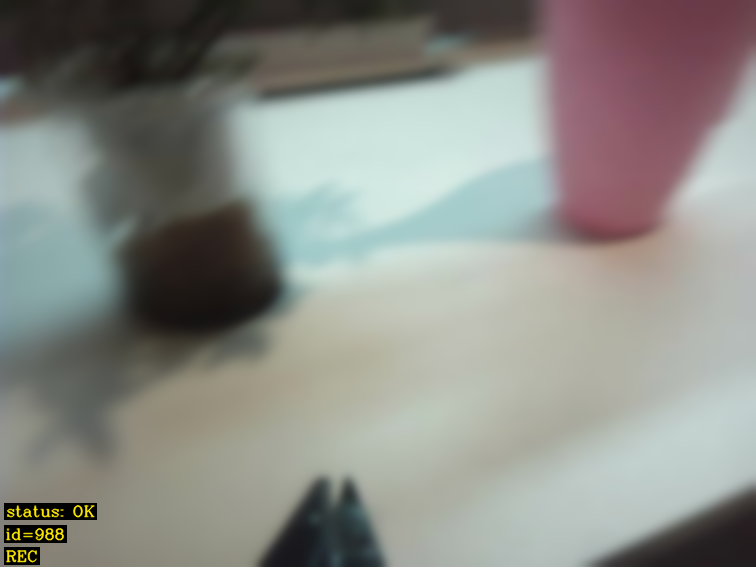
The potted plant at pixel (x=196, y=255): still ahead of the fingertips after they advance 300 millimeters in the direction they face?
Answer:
No.
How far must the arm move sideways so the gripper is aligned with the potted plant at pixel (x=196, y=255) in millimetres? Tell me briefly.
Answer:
Close to 95 millimeters to the left.
